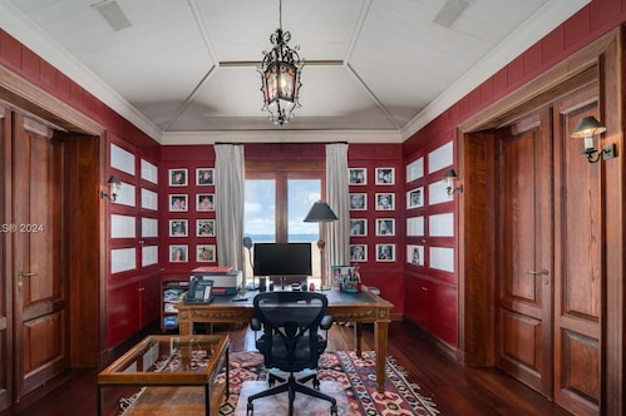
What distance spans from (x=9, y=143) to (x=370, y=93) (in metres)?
4.03

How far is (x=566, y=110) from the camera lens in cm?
298

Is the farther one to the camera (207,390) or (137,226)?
(137,226)

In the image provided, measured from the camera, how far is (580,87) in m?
2.77

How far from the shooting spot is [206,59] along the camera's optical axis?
12.0 ft

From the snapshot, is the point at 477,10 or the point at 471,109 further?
the point at 471,109

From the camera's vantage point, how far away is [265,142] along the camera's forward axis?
17.7 feet

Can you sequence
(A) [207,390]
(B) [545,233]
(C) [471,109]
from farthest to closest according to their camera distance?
(C) [471,109] → (B) [545,233] → (A) [207,390]

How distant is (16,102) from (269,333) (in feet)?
9.35

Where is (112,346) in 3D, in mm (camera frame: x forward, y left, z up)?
(3565, 2420, -1668)

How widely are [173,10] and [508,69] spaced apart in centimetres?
305

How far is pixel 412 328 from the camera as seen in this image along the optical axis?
4.91 m

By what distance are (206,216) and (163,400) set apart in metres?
3.35

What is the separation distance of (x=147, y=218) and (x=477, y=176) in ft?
14.6

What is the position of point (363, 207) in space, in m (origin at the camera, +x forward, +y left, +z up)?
(5.51, -0.80, -0.01)

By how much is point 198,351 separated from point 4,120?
2.61 metres

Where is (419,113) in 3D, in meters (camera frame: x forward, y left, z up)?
(4.93, -1.50, 1.34)

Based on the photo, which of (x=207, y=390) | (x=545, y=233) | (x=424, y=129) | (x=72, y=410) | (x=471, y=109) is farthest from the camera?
(x=424, y=129)

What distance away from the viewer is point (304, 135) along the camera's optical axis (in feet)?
17.9

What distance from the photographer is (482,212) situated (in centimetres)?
379

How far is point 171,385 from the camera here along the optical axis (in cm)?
189

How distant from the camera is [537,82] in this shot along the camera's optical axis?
9.40ft

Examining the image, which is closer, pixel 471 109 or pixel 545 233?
pixel 545 233
